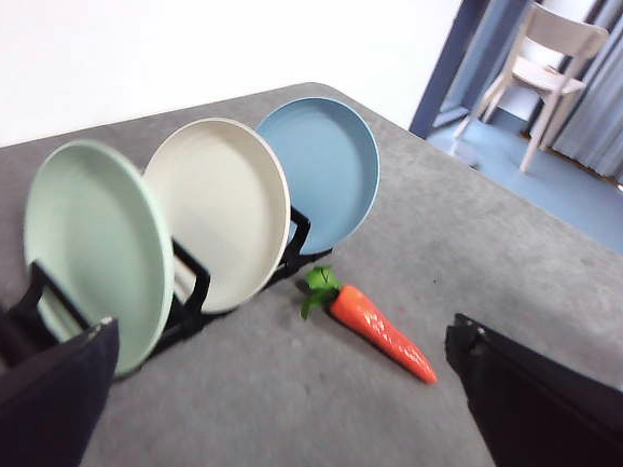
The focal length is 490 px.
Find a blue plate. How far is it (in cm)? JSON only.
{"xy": [322, 141], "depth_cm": 63.1}
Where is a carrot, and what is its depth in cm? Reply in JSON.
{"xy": [350, 307], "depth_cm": 55.3}
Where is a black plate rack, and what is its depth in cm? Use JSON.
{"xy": [17, 332], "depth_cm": 43.8}
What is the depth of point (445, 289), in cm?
66.5
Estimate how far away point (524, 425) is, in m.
0.100
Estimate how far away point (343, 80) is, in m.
1.216
